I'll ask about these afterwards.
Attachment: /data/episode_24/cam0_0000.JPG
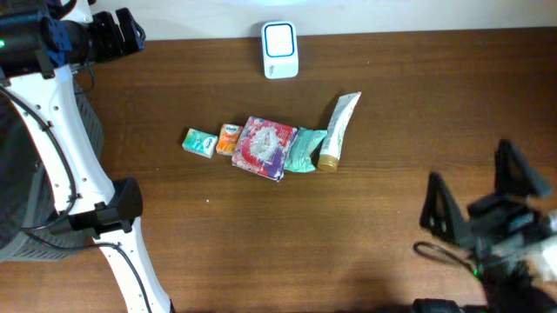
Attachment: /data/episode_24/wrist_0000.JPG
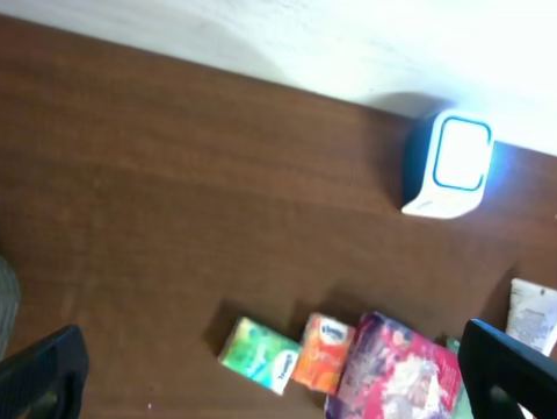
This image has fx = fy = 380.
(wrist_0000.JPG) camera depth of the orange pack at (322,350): 0.417m
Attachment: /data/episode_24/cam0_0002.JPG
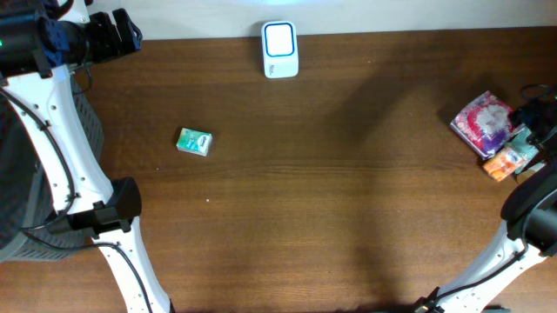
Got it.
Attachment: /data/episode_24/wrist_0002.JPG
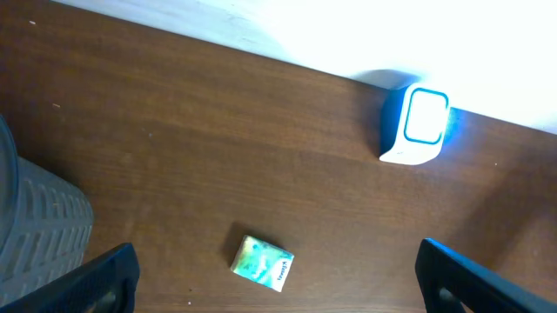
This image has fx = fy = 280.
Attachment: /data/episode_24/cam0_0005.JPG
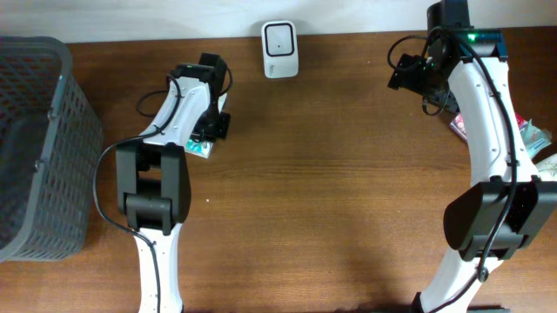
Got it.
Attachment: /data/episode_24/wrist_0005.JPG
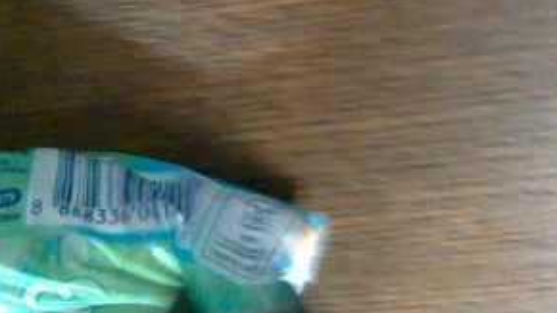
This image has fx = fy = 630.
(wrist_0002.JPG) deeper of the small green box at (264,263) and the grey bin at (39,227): the small green box
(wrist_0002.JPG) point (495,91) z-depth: 0.508m
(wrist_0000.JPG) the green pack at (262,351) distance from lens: 0.392m
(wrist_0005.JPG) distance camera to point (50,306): 0.088m
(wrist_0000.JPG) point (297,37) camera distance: 0.412m
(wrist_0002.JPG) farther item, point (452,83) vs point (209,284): point (452,83)
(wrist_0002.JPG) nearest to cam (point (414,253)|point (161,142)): point (161,142)
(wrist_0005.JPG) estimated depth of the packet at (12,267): 0.086m
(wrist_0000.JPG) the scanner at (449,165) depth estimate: 0.457m
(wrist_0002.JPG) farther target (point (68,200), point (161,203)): point (161,203)
